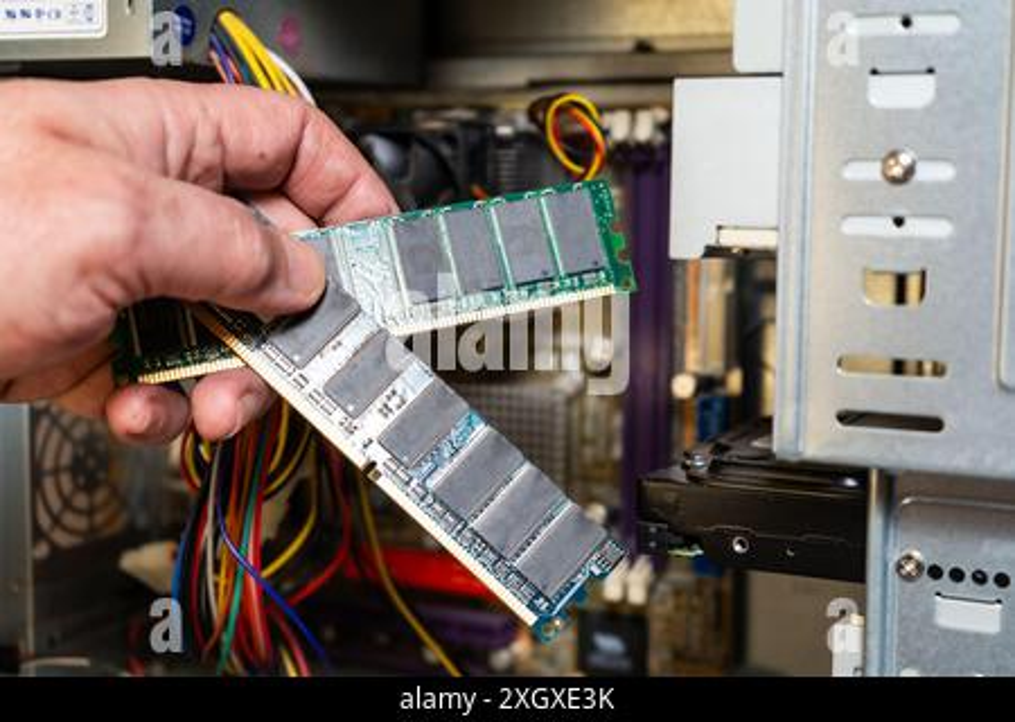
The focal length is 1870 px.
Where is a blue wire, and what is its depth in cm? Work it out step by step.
Pixel: (271, 590)
Edge pixels: (215, 499), (330, 671)
Apparent size = sqrt((330 - 215)^2 + (671 - 499)^2) = 207 px
Physical size: about 6.9 cm
Depth = focal length * physical size / apparent size = 1870 * 6.9 / 207 = 62.3 cm
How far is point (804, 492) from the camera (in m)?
0.503
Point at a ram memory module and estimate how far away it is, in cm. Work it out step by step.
Pixel: (425, 276)
Edge pixels: (118, 348), (614, 231)
Apparent size = sqrt((614 - 118)^2 + (348 - 231)^2) = 510 px
Physical size: about 14.0 cm
Depth = focal length * physical size / apparent size = 1870 * 14.0 / 510 = 51.3 cm
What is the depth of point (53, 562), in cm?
64.4
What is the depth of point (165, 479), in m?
0.695
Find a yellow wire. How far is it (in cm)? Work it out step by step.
Pixel: (391, 585)
Edge pixels: (357, 474), (452, 675)
Apparent size = sqrt((452 - 357)^2 + (675 - 474)^2) = 222 px
Physical size: about 7.6 cm
Depth = focal length * physical size / apparent size = 1870 * 7.6 / 222 = 64.0 cm
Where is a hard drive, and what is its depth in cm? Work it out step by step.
Pixel: (756, 508)
Edge pixels: (641, 490), (865, 526)
Apparent size = sqrt((865 - 641)^2 + (526 - 490)^2) = 227 px
Physical size: about 6.2 cm
Depth = focal length * physical size / apparent size = 1870 * 6.2 / 227 = 51.1 cm
